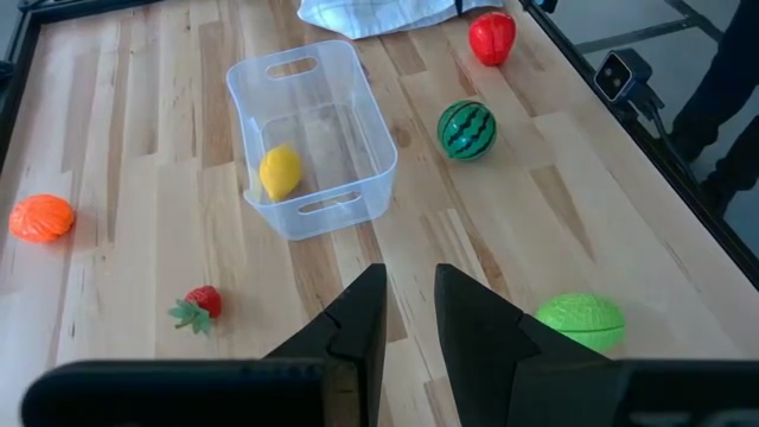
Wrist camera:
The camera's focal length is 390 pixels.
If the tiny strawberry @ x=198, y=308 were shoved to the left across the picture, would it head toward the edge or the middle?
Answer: The edge
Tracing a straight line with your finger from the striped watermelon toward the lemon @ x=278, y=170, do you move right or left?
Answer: Left
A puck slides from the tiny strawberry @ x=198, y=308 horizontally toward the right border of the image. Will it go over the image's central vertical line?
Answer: Yes
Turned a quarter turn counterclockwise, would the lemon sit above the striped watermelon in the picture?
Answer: No
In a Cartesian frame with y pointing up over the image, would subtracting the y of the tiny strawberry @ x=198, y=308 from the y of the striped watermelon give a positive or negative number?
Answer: Positive
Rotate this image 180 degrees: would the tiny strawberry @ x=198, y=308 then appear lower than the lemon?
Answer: No
